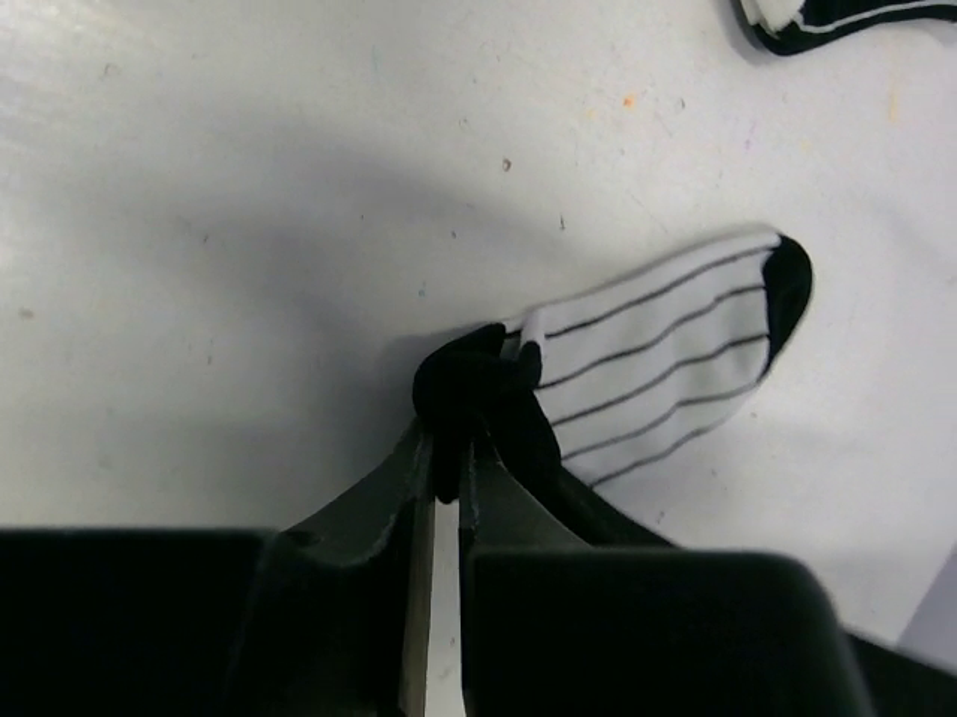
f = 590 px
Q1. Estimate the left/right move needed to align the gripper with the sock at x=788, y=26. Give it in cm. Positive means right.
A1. 9.2

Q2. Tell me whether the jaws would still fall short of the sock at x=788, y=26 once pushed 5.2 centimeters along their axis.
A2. Yep

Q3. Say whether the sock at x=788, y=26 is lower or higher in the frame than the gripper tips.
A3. Higher

